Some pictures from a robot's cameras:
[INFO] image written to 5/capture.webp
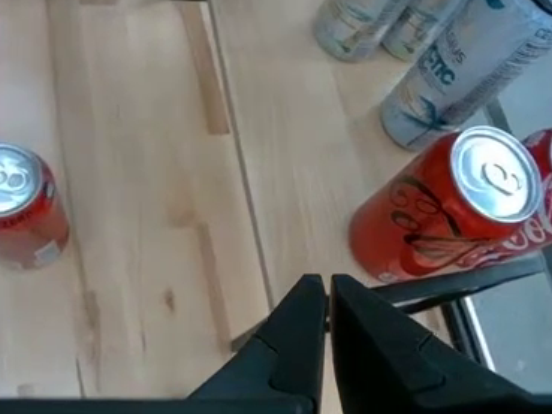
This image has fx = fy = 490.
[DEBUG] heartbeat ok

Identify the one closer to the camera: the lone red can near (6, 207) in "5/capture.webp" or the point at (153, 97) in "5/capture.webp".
The lone red can near (6, 207) in "5/capture.webp"

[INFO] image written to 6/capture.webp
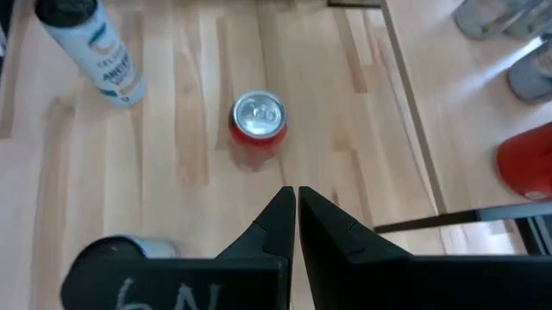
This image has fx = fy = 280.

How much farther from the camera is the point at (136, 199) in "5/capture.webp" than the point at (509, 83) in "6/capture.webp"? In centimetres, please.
15.2 centimetres

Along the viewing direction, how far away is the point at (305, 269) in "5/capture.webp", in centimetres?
32.8 centimetres

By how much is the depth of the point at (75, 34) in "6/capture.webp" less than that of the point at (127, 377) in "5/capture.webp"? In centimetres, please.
14.6 centimetres

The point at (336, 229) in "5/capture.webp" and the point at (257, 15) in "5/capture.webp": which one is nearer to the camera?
The point at (336, 229) in "5/capture.webp"

